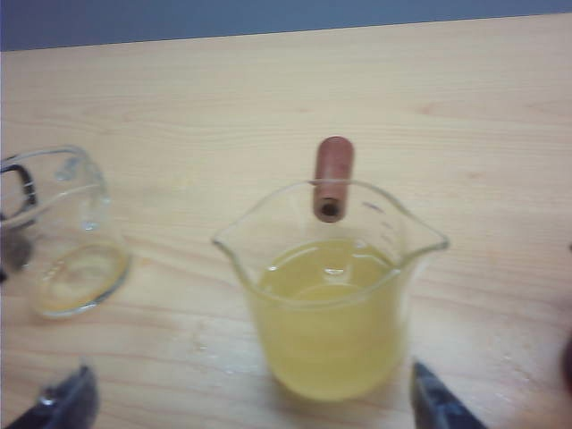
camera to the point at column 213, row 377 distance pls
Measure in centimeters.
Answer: I'd estimate 15.9cm.
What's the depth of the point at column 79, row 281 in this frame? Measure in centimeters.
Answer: About 21.0cm from the camera.
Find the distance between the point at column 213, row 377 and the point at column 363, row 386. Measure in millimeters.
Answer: Somewhere around 58mm.
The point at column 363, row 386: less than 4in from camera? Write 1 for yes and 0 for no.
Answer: 0
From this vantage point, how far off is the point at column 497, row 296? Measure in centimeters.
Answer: Roughly 16.9cm from the viewpoint.
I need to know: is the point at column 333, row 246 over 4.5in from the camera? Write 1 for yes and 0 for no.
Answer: 1
